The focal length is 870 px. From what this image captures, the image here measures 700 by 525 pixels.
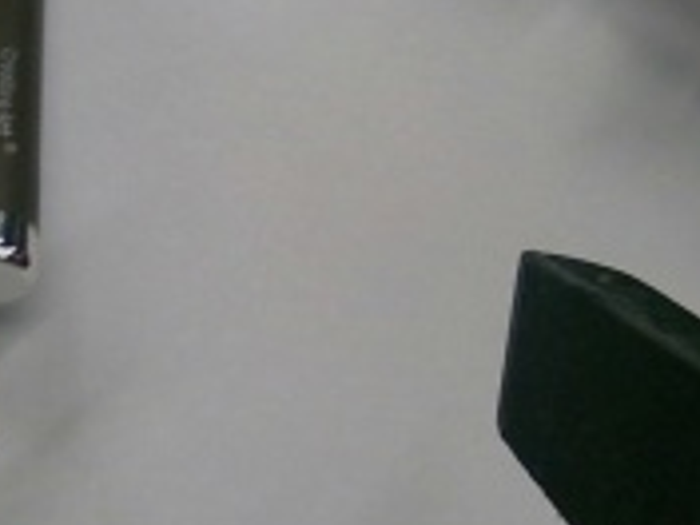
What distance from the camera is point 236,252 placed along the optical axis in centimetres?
20.1

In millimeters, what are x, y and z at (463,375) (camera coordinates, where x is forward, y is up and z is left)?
(221, -28, -26)

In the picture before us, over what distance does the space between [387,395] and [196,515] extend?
59 millimetres

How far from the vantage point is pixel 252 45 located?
0.244 metres

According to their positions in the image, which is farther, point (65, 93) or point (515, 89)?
point (515, 89)

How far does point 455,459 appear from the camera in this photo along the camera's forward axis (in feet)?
0.673

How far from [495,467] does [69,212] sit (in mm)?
114

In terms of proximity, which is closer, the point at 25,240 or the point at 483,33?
the point at 25,240

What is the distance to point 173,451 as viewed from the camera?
0.543 ft

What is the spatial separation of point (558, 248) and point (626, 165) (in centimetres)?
6.2

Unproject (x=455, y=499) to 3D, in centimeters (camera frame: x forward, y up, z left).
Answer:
(19.9, -5.3, -2.2)

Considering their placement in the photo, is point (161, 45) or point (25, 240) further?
point (161, 45)

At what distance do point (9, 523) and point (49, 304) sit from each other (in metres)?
0.046

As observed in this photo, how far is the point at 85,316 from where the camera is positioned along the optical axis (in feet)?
0.557

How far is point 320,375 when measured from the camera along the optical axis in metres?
0.196

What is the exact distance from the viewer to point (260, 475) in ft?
0.570

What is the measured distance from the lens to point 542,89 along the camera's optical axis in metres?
0.313

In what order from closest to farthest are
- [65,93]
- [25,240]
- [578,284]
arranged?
1. [578,284]
2. [25,240]
3. [65,93]

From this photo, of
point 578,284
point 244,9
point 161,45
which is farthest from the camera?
point 244,9

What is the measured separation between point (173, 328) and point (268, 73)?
9.1cm

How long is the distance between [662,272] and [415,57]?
0.330ft

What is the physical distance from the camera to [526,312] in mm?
107

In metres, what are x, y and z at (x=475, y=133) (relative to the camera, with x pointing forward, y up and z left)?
(0.278, 0.039, -0.036)
